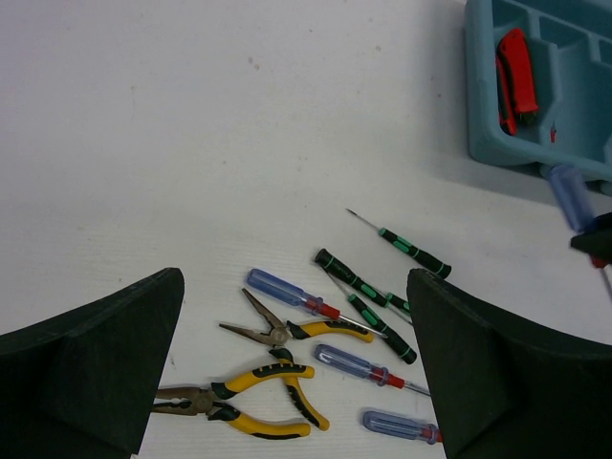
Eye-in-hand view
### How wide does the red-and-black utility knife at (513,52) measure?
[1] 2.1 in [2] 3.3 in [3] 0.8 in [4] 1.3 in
4

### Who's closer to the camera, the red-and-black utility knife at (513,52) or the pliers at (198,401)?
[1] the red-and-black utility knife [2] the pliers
2

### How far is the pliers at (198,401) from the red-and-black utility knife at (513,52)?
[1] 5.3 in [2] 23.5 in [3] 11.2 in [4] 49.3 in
2

